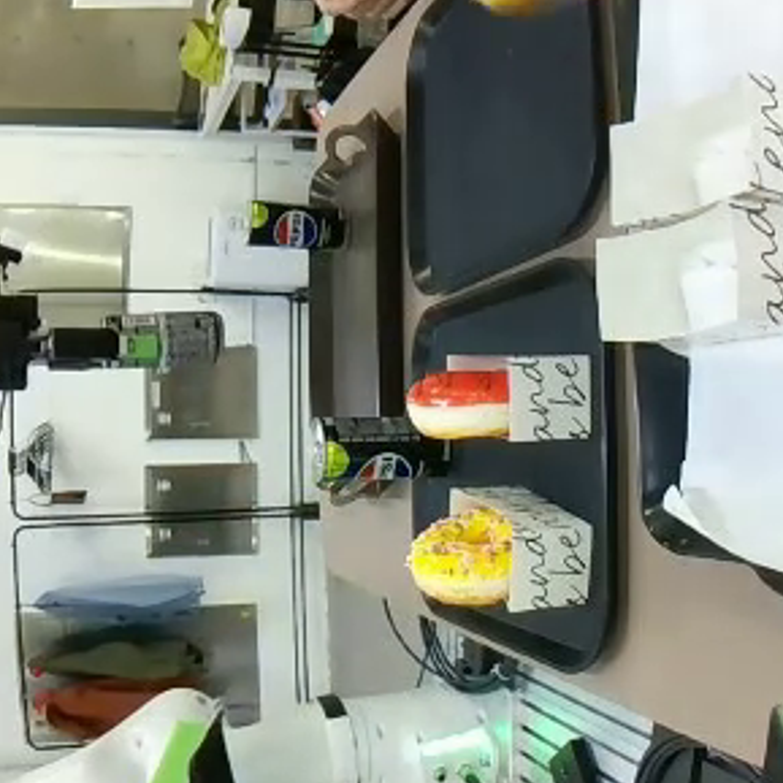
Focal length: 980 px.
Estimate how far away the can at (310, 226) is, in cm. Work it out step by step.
Actual size ≈ 10.6 cm
Edges: (250, 222), (344, 229)
Apparent size = sqrt((344 - 250)^2 + (229 - 222)^2) = 94 px
Distance from the camera = focal length * actual size / apparent size = 980 * 10.6 / 94 = 110.5 cm
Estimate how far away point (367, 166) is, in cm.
101.4
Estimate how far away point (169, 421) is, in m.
3.144
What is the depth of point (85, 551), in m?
3.017
